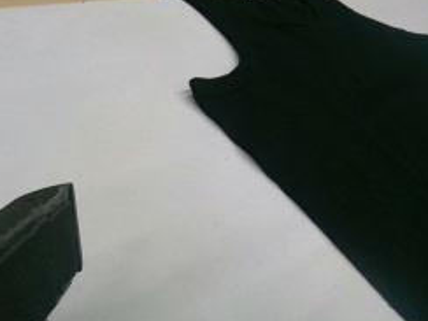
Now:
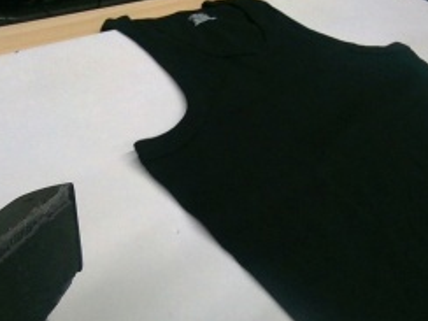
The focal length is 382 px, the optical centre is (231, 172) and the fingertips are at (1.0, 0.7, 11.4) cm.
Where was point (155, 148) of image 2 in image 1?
[209, 88]
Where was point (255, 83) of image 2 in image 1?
[305, 50]
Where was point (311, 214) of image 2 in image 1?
[355, 160]
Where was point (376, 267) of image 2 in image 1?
[418, 212]
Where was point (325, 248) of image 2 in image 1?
[368, 189]
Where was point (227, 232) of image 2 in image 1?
[272, 164]
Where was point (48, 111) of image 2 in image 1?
[110, 50]
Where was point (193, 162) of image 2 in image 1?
[244, 104]
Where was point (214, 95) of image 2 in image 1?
[265, 54]
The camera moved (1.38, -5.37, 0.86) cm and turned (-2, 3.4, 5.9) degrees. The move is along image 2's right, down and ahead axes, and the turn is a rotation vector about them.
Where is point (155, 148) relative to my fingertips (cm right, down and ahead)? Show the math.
Match in image 1: (209, 88)
Lens distortion: small
With the camera's turn undone = (209, 88) rotated by (2, -3.4, -5.9) degrees = (177, 77)
Disparity in y = 77 - 148 = -71 px
Pixels from centre = 77 - 172 = -95 px
Depth = (focal length × move down - pixels from centre × move ahead) / disparity = (382 × (-5.37) - (-95) × 0.86) / (-71) = (-2051.34 - (-81.7)) / (-71) = -1969.64 / (-71) = 27.7 cm
Right of the camera = (x - centre x) × depth / focal length = (155 - 231) × 27.7 / 382 = -5.5 cm
Down from the camera = (y - centre y) × depth / focal length = (148 - 172) × 27.7 / 382 = -1.7 cm
Offset = (right, down, depth) - fingertips = (-5.5, -1.7, 27.7) - (1.0, 0.7, 11.4) = (-6.5, -2.4, 16.3) cm
Is that point where the fingertips would close? no
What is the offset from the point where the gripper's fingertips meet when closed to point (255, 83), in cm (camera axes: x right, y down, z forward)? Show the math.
Match in image 1: (305, 50)
Lens distortion: small
With the camera's turn undone = (305, 50) rotated by (2, -3.4, -5.9) degrees = (269, 30)
Disparity in y = 30 - 83 = -53 px
Pixels from centre = 30 - 172 = -142 px
Depth = (focal length × move down - pixels from centre × move ahead) / disparity = (382 × (-5.37) - (-142) × 0.86) / (-53) = (-2051.34 - (-122.12)) / (-53) = -1929.22 / (-53) = 36.4 cm
Right of the camera = (x - centre x) × depth / focal length = (255 - 231) × 36.4 / 382 = 2.3 cm
Down from the camera = (y - centre y) × depth / focal length = (83 - 172) × 36.4 / 382 = -8.5 cm
Offset = (right, down, depth) - fingertips = (2.3, -8.5, 36.4) - (1.0, 0.7, 11.4) = (1.3, -9.2, 25.0) cm
Is that point where the fingertips would close? no
